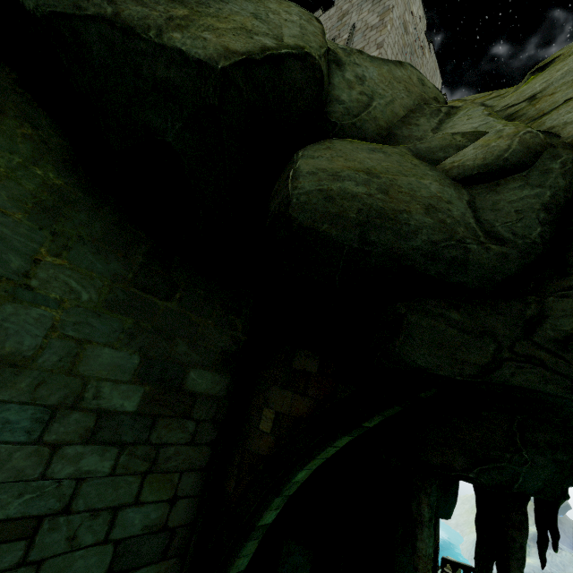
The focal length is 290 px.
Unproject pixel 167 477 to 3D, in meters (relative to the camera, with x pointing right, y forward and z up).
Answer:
(-2.00, 4.83, -3.22)

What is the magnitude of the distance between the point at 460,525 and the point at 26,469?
99.2 m

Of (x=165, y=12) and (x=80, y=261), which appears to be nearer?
(x=165, y=12)

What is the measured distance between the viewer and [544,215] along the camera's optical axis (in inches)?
128

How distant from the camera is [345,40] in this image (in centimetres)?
1174

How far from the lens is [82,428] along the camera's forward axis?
394cm

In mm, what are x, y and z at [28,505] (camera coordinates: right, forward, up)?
(-3161, 3506, -2679)

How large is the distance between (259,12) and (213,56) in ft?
3.70

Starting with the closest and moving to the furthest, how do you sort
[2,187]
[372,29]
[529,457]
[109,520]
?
[2,187] → [529,457] → [109,520] → [372,29]

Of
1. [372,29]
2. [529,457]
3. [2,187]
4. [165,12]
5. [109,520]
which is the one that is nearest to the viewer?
[165,12]

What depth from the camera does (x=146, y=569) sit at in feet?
14.9

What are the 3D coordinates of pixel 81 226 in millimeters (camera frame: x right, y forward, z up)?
(-2852, 3977, 826)

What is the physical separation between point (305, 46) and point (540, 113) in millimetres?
3349

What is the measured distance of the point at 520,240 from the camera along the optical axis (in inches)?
129

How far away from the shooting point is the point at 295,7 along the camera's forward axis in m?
3.68

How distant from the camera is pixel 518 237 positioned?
3.29m

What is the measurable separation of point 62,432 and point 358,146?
5.39 meters

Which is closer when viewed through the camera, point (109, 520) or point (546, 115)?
point (546, 115)

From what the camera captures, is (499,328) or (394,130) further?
(394,130)

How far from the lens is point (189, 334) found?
5188mm

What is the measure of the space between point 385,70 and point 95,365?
6.23m

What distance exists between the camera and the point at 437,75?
614 inches

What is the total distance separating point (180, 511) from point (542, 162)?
7413 millimetres
